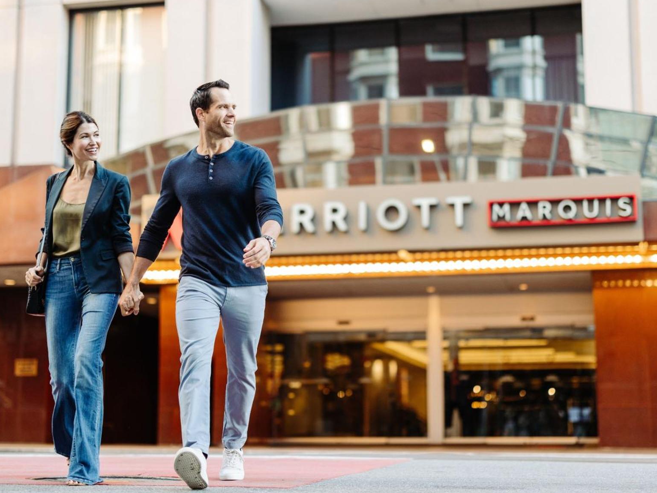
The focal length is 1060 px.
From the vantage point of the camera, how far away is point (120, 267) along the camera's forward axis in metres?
5.61

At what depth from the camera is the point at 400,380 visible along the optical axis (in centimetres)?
1873

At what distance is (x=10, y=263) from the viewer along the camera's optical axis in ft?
54.2

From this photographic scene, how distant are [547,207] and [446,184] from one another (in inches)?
56.0

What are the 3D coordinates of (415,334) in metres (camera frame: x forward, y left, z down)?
(18.77, -1.54, 1.55)

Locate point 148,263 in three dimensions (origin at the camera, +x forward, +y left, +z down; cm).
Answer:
(551, 94, 9)

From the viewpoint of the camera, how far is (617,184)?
46.9ft

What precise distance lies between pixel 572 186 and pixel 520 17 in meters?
6.21

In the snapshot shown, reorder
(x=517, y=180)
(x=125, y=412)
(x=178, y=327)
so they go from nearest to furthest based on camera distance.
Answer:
(x=178, y=327)
(x=517, y=180)
(x=125, y=412)

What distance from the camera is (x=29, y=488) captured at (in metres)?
5.01

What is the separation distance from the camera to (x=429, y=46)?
19.9 m

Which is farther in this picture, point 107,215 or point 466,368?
point 466,368

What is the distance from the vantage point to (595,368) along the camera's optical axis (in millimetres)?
17194

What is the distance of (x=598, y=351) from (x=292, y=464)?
939cm

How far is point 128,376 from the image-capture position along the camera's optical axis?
21454mm

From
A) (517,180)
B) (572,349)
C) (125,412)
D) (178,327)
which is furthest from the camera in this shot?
(125,412)

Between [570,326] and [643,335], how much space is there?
208 cm

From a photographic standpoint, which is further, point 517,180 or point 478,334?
point 478,334

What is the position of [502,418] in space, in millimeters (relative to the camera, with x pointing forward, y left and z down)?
(18278, -2992, 2952)

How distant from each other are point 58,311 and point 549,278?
12.9m

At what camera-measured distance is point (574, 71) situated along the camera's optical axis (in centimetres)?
1889

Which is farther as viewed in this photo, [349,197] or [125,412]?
[125,412]

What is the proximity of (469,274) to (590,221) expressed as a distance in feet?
10.7
